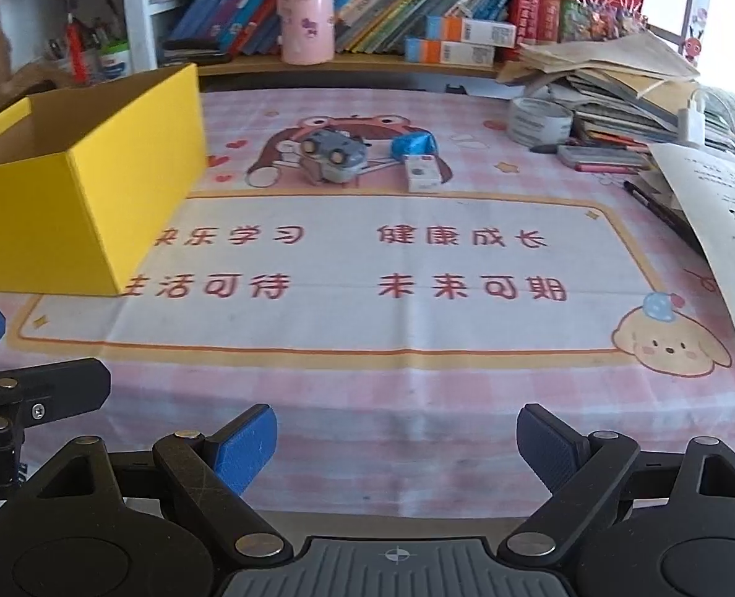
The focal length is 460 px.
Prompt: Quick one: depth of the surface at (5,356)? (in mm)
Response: 259

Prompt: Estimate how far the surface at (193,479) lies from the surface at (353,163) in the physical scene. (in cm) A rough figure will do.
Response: 36

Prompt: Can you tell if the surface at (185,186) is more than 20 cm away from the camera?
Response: Yes

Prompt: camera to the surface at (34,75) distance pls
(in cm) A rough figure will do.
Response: 68

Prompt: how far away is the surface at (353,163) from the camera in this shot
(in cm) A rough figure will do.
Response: 40

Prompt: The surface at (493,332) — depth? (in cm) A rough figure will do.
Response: 28

